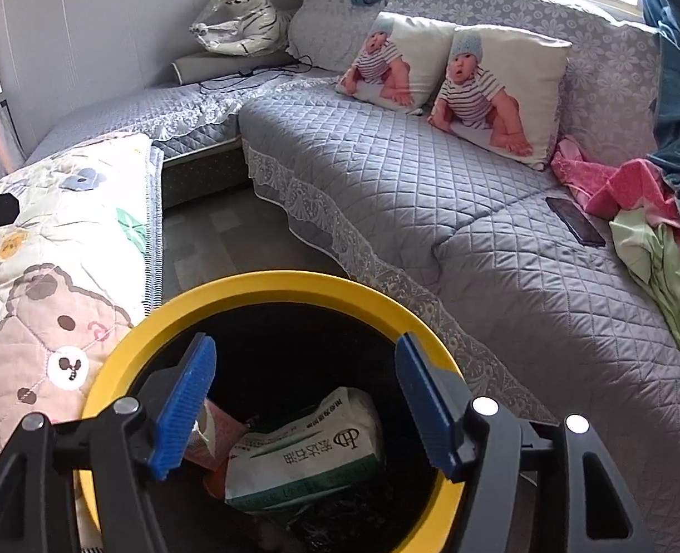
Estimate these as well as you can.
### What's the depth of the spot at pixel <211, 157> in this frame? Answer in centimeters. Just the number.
120.7

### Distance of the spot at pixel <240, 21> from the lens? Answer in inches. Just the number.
58.0

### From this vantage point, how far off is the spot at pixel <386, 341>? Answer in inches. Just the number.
10.4

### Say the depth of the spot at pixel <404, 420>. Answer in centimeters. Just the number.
25.1

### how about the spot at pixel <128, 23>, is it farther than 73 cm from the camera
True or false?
True

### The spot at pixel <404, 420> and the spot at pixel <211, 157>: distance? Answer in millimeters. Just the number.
1242

